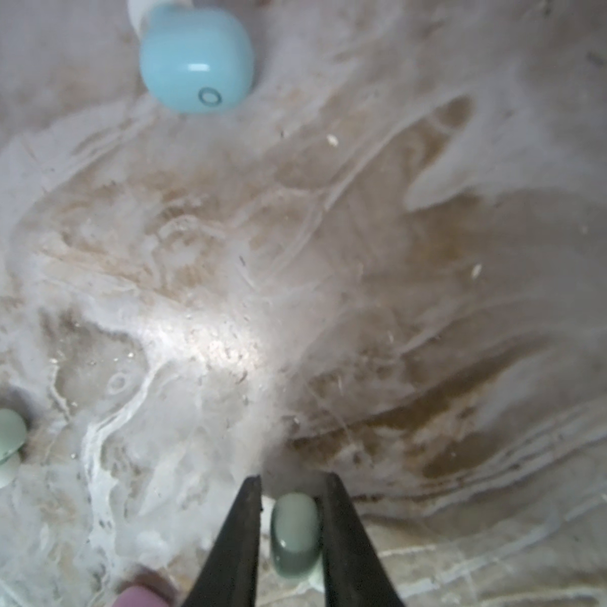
If the light blue earbud located at column 198, row 55 stays put and the mint earbud located at column 294, row 531 is nudged so they touch, which way is the mint earbud located at column 294, row 531 nudged, left or right, as the camera sees it?
left
If the light blue earbud located at column 198, row 55 were shoved sideways into the mint earbud located at column 294, row 531, which side of the light blue earbud located at column 198, row 55 would take the hit, right or left, as the camera sees it?
right
Calling sorted(objects, key=lambda o: o.y) on pixel coordinates with y pointing down, which is last, the light blue earbud located at column 198, row 55 or the mint earbud located at column 294, row 531?
the mint earbud
